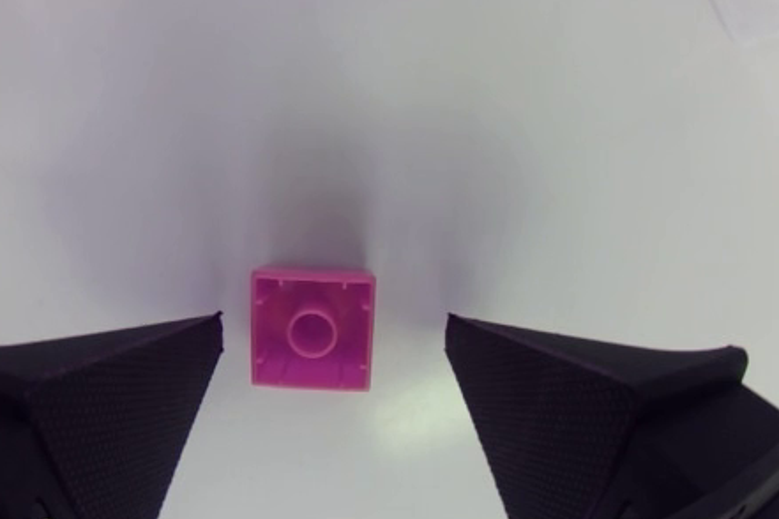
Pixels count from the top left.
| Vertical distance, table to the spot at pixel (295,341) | 2.1 cm. |
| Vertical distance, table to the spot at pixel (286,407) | 0.0 cm. |
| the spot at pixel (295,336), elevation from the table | 2.0 cm. |
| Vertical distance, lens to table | 12.4 cm. |
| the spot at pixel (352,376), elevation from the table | 2.1 cm. |
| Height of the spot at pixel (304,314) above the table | 2.0 cm. |
